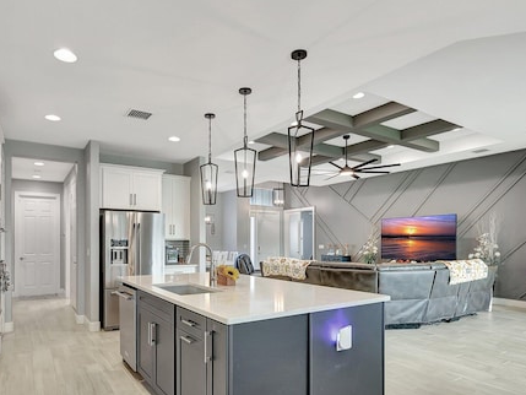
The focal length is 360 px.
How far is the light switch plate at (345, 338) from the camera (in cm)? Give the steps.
Opposite edges: (344, 326), (344, 351)
Actual size ≈ 15.1 cm
Apparent size = 351 − 326 = 25 px
Depth = focal length × actual size / apparent size = 360 × 15.1 / 25 = 217.4 cm
